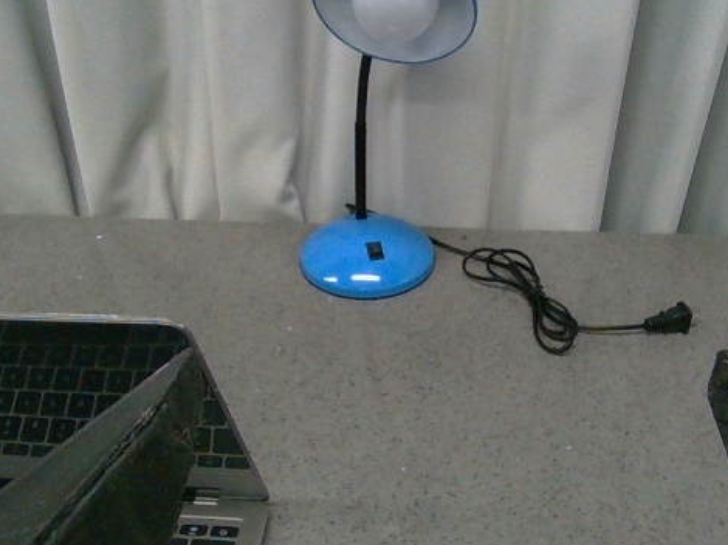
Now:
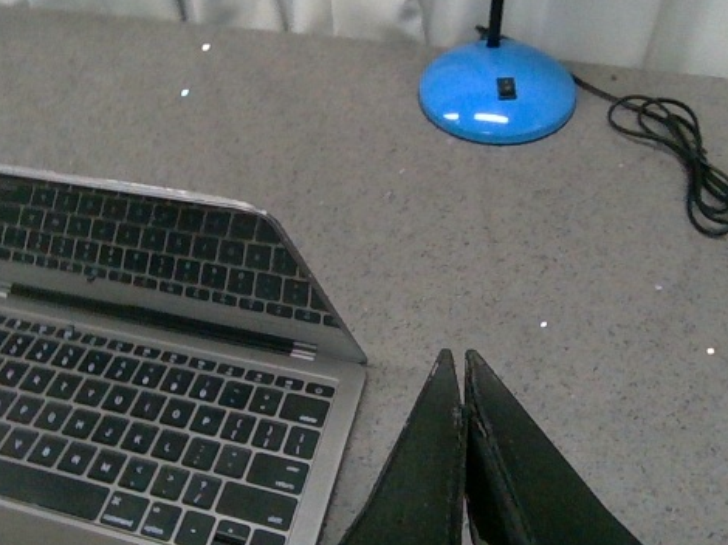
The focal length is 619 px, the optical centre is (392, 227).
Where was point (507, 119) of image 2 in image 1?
[378, 277]
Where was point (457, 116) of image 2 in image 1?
[336, 279]
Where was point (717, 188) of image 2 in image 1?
[555, 314]
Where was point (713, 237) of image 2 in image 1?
[558, 354]
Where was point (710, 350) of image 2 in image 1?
[568, 447]
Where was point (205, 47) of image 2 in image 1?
[98, 236]
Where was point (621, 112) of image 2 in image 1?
[473, 263]
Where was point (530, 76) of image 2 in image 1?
[394, 240]
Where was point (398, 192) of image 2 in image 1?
[288, 347]
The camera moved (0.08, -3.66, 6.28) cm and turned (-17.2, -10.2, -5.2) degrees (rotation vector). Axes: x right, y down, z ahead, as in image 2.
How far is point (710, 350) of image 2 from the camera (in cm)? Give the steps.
In image 1: (568, 447)
Lens distortion: small
Without the rotation = (568, 447) rotated by (17.2, 10.2, 5.2) degrees = (667, 280)
Shift in y = 280 - 350 = -70 px
Pixels from centre = 280 - 227 = 53 px
Depth = (focal length · move down - pixels from centre · move ahead) / shift = (619 · (-3.66) - 53 · 6.28) / (-70) = (-2265.54 - 332.84) / (-70) = -2598.38 / (-70) = 37.1 cm
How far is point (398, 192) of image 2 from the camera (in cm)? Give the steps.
In image 1: (288, 347)
Lens distortion: small
Without the rotation = (288, 347) rotated by (17.2, 10.2, 5.2) degrees = (399, 154)
Shift in y = 154 - 192 = -38 px
Pixels from centre = 154 - 227 = -73 px
Depth = (focal length · move down - pixels from centre · move ahead) / shift = (619 · (-3.66) - (-73) · 6.28) / (-38) = (-2265.54 - (-458.44)) / (-38) = -1807.1 / (-38) = 47.6 cm
